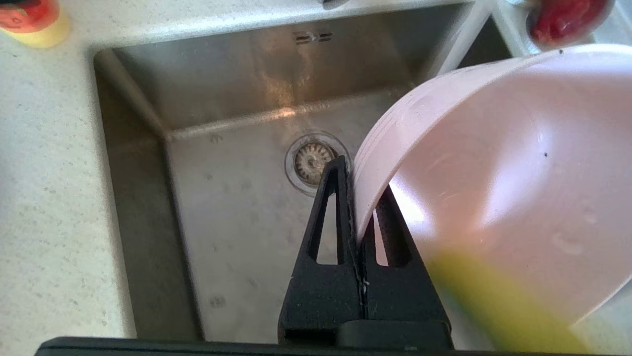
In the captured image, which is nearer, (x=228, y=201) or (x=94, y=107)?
(x=94, y=107)

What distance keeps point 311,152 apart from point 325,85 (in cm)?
11.6

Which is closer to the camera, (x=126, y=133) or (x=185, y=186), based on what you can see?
(x=126, y=133)

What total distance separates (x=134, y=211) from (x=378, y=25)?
0.384m

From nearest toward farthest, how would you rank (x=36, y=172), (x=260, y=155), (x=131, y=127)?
(x=36, y=172) → (x=131, y=127) → (x=260, y=155)

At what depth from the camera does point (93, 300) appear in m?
0.269

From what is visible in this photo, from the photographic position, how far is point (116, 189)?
30.7 centimetres

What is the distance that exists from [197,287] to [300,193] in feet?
0.713

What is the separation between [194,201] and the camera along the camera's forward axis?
0.511m

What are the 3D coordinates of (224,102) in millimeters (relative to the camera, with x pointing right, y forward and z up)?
(-143, 492, 125)

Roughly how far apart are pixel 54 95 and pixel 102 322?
21.8 centimetres

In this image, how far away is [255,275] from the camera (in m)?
0.494

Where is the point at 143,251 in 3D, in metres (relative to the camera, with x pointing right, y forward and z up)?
(-0.185, 0.337, -0.073)

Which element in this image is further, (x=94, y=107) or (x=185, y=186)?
(x=185, y=186)

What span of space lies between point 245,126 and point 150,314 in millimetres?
336

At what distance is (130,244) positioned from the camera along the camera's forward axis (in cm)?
31.0

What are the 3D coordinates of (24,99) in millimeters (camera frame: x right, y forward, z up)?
(-277, 297, 79)

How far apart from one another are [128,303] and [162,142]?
0.305 meters

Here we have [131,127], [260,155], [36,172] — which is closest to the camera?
[36,172]

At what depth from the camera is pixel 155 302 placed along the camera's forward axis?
1.093 ft

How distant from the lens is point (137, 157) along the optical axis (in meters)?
0.387

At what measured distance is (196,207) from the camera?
0.509 m

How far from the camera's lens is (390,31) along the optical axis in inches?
17.82
